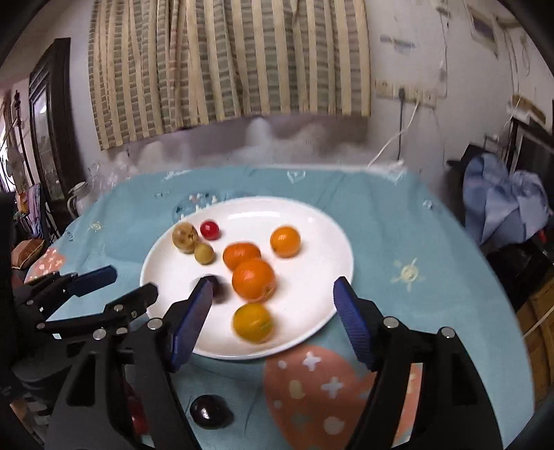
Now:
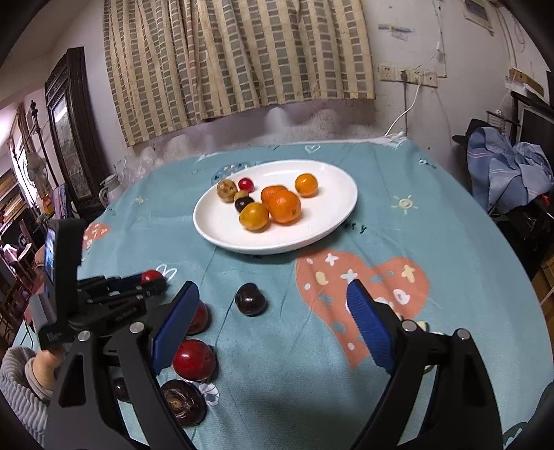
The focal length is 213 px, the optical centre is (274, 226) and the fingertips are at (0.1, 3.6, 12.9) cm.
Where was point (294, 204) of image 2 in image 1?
[267, 281]
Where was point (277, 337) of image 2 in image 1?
out of view
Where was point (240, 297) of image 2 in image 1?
[195, 408]
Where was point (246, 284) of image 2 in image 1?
[203, 395]
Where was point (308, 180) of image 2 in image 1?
[289, 237]
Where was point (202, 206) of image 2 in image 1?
[154, 260]
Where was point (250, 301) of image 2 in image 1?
[207, 417]
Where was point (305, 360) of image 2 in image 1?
out of view
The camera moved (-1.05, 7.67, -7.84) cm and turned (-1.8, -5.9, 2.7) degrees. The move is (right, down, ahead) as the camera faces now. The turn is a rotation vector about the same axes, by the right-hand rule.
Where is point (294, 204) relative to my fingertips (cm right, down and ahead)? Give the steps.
In image 1: (267, 281)
Lens distortion: small
Corrected for the turn = (267, 281) rotated by (1.8, 5.9, -2.7) degrees = (291, 274)
Shift in y = 274 - 204 = 70 px
Pixels from centre = 274 - 226 = 48 px
Depth = (focal length · move down - pixels from centre · move ahead) / shift = (213 · 7.67 - 48 · (-7.84)) / 70 = (1633.71 - (-376.32)) / 70 = 2010.03 / 70 = 28.7 cm
Right of the camera = (x - centre x) · depth / focal length = (294 - 274) · 28.7 / 213 = 2.7 cm
Down from the camera = (y - centre y) · depth / focal length = (204 - 226) · 28.7 / 213 = -3.0 cm
Offset = (right, down, depth) - fingertips = (2.7, -3.0, 28.7) - (0.1, 3.6, 12.9) = (2.6, -6.6, 15.8) cm
Between the fingers? no
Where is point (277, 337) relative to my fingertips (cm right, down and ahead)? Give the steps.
In image 1: out of view, so can't triangulate
Depth ≈ 17.4 cm
Right of the camera ≈ 0.3 cm
Down from the camera ≈ 10.0 cm
Offset = (right, down, depth) - fingertips = (0.3, 10.0, 17.4) - (0.1, 3.6, 12.9) = (0.2, 6.4, 4.5) cm
Between the fingers? no
